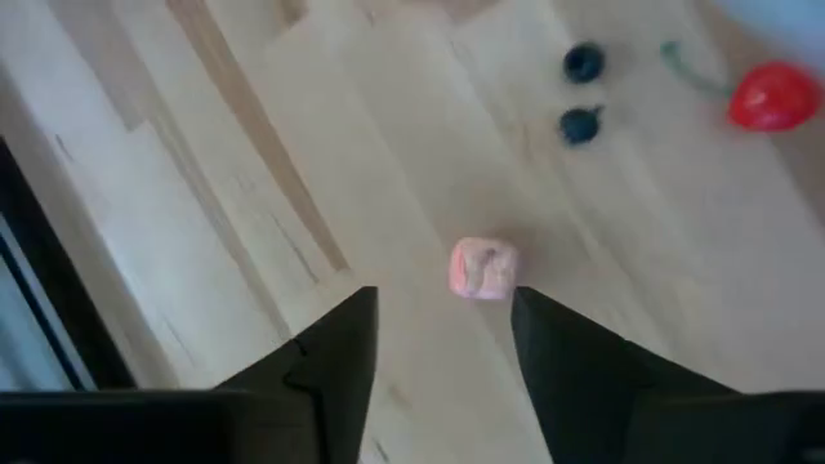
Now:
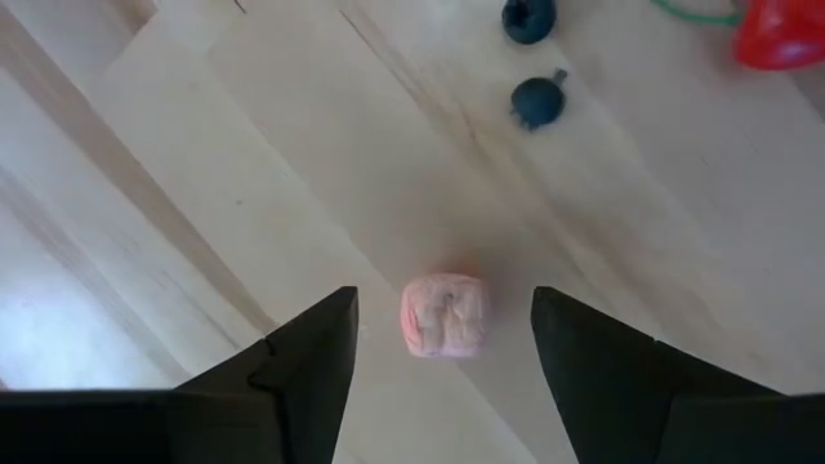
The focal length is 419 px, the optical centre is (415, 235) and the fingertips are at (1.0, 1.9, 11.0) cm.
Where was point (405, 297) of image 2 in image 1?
[458, 248]
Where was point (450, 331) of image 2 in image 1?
[488, 278]
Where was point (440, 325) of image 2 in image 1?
[481, 272]
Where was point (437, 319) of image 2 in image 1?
[480, 267]
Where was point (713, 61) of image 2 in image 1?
[712, 118]
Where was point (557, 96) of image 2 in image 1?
[594, 123]
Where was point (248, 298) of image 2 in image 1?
[331, 241]
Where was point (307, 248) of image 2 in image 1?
[385, 208]
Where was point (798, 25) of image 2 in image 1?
[775, 102]
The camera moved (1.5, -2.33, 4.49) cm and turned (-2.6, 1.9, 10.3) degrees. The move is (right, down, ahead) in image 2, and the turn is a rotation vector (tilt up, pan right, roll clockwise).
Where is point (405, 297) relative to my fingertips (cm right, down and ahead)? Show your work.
In image 1: (458, 248)
Lens distortion: small
Without the rotation = (458, 248) rotated by (2.6, -1.9, -10.3) degrees = (444, 222)
Disparity in y = 222 - 297 = -75 px
Pixels from centre = 222 - 235 = -13 px
Depth = (focal length · move down - pixels from centre · move ahead) / disparity = (419 · (-2.33) - (-13) · 4.49) / (-75) = (-976.27 - (-58.37)) / (-75) = -917.9 / (-75) = 12.2 cm
Right of the camera = (x - centre x) · depth / focal length = (405 - 415) · 12.2 / 419 = -0.3 cm
Down from the camera = (y - centre y) · depth / focal length = (297 - 235) · 12.2 / 419 = 1.8 cm
Offset = (right, down, depth) - fingertips = (-0.3, 1.8, 12.2) - (1.0, 1.9, 11.0) = (-1.3, -0.1, 1.2) cm
Between the fingers? maybe
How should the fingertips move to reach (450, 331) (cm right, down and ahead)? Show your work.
In image 1: (488, 278)
Lens distortion: small
Without the rotation = (488, 278) rotated by (2.6, -1.9, -10.3) degrees = (478, 246)
Disparity in y = 246 - 331 = -85 px
Pixels from centre = 246 - 235 = 11 px
Depth = (focal length · move down - pixels from centre · move ahead) / disparity = (419 · (-2.33) - 11 · 4.49) / (-85) = (-976.27 - 49.39) / (-85) = -1025.66 / (-85) = 12.1 cm
Right of the camera = (x - centre x) · depth / focal length = (450 - 415) · 12.1 / 419 = 1.0 cm
Down from the camera = (y - centre y) · depth / focal length = (331 - 235) · 12.1 / 419 = 2.8 cm
Offset = (right, down, depth) - fingertips = (1.0, 2.8, 12.1) - (1.0, 1.9, 11.0) = (0.0, 0.9, 1.1) cm
Between the fingers? maybe
